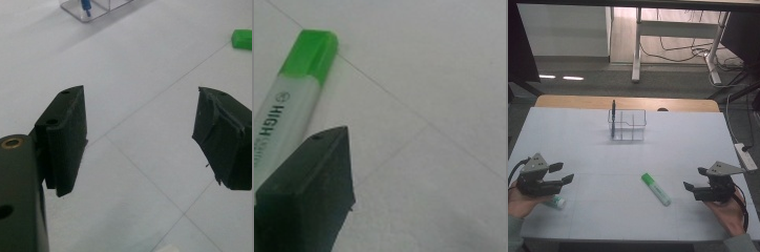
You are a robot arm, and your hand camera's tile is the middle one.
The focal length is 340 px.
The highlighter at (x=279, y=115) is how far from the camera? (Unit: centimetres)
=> 17.8 centimetres
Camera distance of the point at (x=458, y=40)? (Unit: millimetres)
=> 221 millimetres
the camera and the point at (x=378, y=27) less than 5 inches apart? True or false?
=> False
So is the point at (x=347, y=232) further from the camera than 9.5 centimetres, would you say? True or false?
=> True
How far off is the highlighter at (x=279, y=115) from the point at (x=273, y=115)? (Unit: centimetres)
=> 0.3 centimetres
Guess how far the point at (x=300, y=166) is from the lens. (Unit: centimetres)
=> 8.0 centimetres
